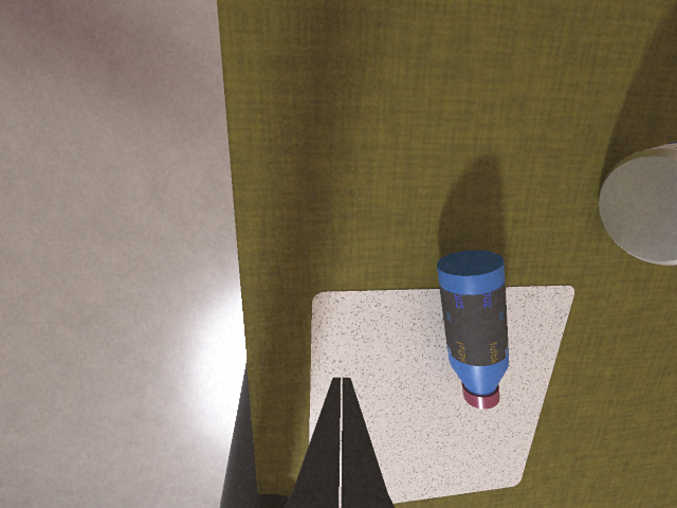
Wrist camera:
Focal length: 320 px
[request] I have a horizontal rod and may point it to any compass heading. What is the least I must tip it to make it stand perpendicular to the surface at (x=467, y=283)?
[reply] 55 deg
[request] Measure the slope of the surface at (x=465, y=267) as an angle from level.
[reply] 90 deg
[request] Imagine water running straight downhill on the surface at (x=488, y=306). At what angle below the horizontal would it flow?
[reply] 3 deg
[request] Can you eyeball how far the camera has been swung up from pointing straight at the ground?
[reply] 20 deg
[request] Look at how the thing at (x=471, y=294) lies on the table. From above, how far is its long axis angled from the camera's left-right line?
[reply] 77 deg
